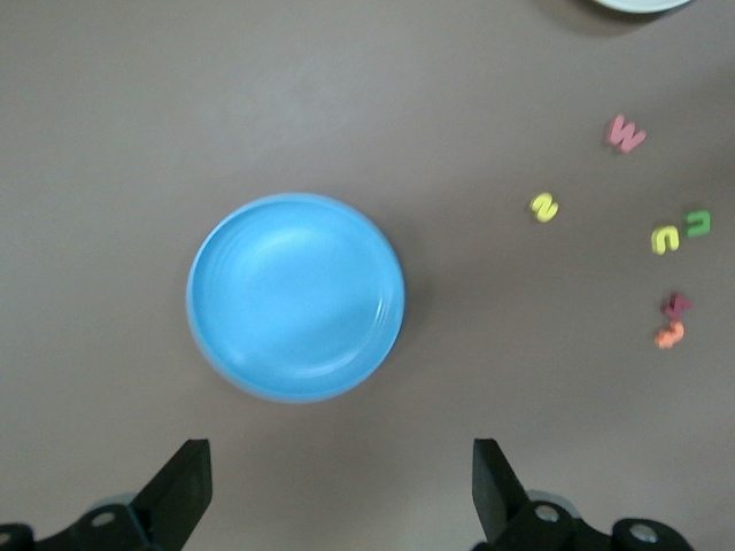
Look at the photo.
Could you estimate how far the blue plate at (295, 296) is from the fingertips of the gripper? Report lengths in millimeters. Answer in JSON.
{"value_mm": 275}

